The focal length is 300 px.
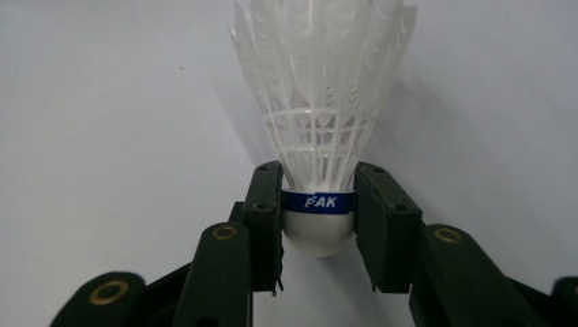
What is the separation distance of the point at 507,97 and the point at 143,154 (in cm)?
16.9

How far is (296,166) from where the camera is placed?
88 mm

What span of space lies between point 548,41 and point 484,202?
0.084 m

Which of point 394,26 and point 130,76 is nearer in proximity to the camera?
point 394,26

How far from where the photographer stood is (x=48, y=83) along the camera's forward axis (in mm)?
167

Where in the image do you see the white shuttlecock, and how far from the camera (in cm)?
[319,116], 8.2 cm

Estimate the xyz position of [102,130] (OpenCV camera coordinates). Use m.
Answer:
(-0.095, -0.017, 0.152)

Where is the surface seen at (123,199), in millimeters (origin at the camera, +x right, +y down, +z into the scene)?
(-77, 17, 138)

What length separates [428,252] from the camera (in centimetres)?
6.4

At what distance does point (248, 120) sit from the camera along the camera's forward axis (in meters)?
0.142

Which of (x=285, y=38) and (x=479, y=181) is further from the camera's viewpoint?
(x=479, y=181)

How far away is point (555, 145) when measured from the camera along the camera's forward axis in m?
0.121

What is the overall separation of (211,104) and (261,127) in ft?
0.096

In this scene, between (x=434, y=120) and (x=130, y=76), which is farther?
(x=130, y=76)

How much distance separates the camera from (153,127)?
0.485 ft

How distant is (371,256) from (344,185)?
0.071 ft

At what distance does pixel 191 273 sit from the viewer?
0.056 metres

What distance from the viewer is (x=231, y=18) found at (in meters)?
0.162
